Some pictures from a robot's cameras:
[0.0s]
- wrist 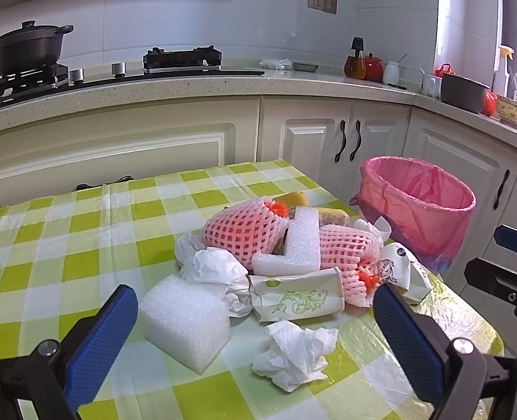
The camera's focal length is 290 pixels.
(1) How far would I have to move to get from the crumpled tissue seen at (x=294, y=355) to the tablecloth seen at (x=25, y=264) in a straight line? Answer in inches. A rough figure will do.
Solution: 15 inches
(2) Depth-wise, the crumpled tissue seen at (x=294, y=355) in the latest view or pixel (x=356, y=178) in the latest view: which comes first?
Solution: The crumpled tissue seen at (x=294, y=355) in the latest view
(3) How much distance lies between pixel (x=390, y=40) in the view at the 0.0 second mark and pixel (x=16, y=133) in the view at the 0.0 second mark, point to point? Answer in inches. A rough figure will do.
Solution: 56 inches
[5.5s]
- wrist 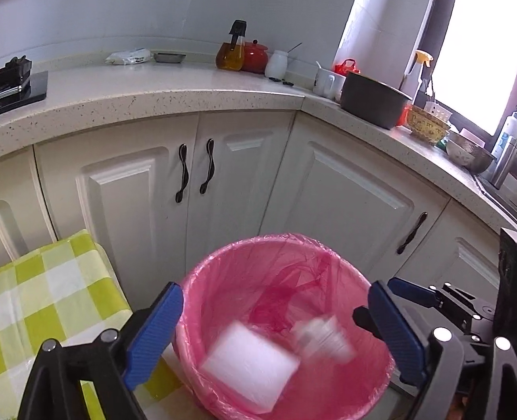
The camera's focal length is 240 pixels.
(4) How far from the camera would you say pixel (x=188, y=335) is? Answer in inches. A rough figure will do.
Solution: 7 inches
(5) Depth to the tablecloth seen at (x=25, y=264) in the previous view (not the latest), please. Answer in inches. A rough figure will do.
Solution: 12 inches
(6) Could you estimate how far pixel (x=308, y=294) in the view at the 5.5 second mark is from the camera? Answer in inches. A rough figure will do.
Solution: 14 inches
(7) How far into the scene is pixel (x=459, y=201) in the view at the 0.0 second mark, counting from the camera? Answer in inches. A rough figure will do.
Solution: 19 inches
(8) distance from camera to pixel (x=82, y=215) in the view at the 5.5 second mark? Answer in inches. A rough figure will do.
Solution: 13 inches
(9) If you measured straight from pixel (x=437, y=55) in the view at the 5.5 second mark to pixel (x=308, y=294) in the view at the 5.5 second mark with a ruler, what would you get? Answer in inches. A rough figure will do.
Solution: 47 inches
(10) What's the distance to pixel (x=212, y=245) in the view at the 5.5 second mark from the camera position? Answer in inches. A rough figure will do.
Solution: 28 inches
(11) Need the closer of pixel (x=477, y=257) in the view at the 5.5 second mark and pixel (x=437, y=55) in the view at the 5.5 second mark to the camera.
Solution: Pixel (x=477, y=257) in the view at the 5.5 second mark
